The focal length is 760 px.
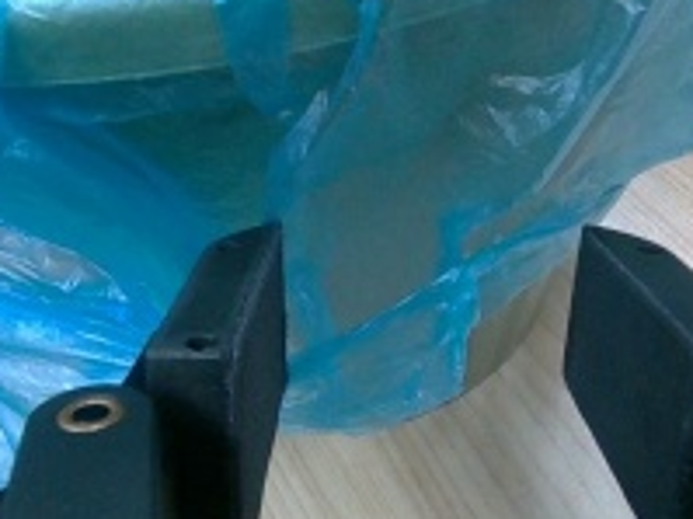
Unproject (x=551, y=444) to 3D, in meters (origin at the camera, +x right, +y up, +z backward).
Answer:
(0.066, -0.059, -0.241)

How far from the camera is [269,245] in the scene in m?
0.100

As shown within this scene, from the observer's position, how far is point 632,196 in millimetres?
287

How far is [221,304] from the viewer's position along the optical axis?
0.082 meters

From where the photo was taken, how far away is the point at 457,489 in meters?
0.237

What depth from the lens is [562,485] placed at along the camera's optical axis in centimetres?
23.5

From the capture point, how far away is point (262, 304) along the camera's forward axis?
88mm

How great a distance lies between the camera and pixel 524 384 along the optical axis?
25.3cm

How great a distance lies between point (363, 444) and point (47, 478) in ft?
0.636

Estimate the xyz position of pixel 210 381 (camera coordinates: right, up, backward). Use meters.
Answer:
(-0.013, -0.012, -0.073)

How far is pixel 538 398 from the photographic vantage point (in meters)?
0.250

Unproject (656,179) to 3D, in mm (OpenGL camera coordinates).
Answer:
(119, 31, -289)

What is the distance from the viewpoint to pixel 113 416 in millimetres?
70

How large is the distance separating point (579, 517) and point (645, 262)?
0.162 metres
